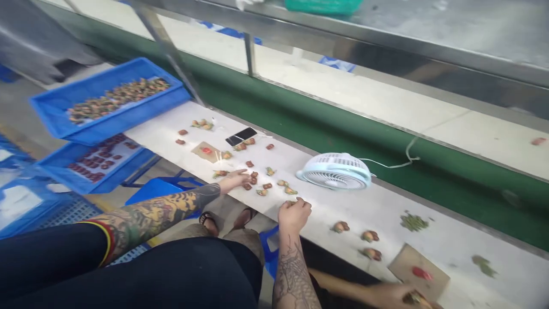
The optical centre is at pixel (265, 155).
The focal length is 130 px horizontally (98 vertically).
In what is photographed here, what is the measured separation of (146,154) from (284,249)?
0.960 metres

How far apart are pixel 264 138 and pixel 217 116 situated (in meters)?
0.316

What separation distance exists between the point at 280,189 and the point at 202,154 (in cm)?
42.6

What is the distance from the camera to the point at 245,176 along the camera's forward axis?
506 millimetres

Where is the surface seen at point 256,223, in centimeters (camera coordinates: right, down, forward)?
(-7.6, 75.9, 112.9)

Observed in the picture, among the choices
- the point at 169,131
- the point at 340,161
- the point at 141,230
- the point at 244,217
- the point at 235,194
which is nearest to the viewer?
the point at 141,230

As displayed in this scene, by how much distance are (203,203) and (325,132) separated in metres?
0.677

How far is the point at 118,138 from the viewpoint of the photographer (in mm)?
996

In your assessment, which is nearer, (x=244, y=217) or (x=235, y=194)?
(x=235, y=194)

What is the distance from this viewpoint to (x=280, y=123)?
72.5cm

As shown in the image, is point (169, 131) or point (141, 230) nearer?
point (141, 230)

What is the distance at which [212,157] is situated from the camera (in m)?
0.644

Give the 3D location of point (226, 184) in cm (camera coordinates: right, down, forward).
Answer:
(-12.9, 12.5, 44.0)

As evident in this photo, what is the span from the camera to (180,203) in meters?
0.313

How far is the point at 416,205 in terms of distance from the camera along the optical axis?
1.881 ft

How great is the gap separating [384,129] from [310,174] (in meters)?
0.615

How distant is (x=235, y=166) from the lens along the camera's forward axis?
2.049ft

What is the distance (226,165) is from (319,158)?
40.9cm

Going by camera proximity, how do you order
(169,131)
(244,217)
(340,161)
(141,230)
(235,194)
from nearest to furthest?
(141,230)
(340,161)
(235,194)
(169,131)
(244,217)

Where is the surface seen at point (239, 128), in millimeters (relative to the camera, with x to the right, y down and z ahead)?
(-137, -191, 706)

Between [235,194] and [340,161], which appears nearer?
[340,161]

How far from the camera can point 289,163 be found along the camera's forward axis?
61.6 cm

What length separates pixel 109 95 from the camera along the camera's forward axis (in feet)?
2.557
